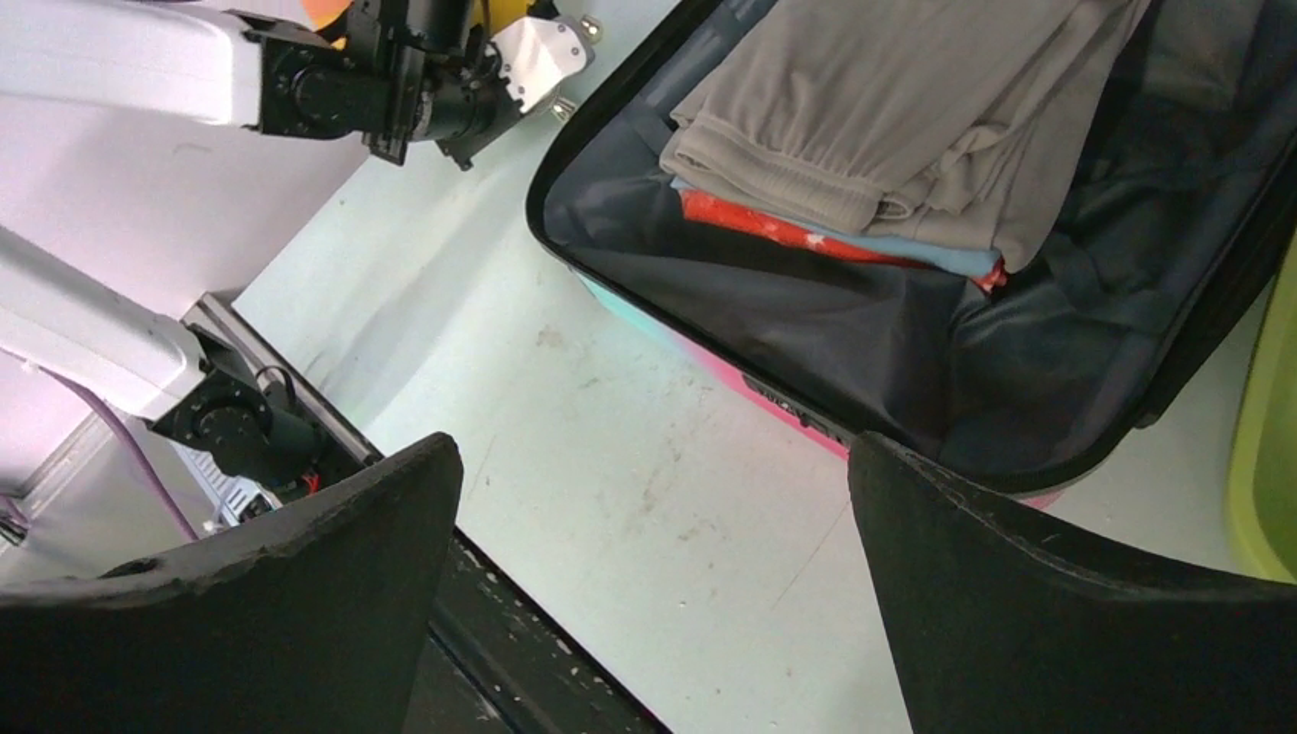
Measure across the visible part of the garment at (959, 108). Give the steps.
Actual span ≈ 24.9 cm
Endpoints: (729, 57), (1084, 136)
Span in pixels = √((1084 − 729)² + (136 − 57)²) = 364 px
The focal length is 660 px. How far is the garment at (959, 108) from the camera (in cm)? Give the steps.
Distance from the camera = focal length × actual span ÷ span in pixels = 660 × 24.9 ÷ 364 = 45.1 cm
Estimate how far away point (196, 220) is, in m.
0.717
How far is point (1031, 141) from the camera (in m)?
0.404
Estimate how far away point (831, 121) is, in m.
0.441
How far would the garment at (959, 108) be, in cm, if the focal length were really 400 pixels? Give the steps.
Distance from the camera = focal length × actual span ÷ span in pixels = 400 × 24.9 ÷ 364 = 27.4 cm
